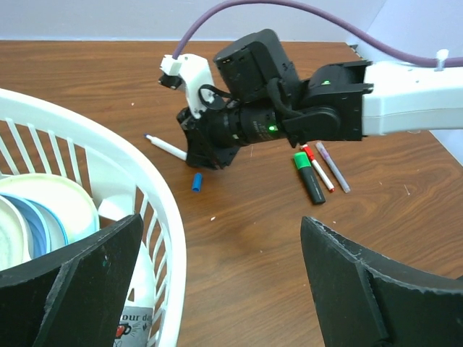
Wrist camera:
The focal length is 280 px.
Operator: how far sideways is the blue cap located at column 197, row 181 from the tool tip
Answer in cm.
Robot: 5.3 left
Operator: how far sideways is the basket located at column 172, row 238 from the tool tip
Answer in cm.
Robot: 4.5 left
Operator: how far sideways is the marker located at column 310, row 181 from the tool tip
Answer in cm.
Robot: 14.5 right
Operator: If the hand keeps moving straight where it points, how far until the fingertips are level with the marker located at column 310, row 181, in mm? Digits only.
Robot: 251
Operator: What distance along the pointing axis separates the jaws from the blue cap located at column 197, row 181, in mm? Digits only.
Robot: 217
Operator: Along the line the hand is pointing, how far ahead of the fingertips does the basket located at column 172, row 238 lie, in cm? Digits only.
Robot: 3.8
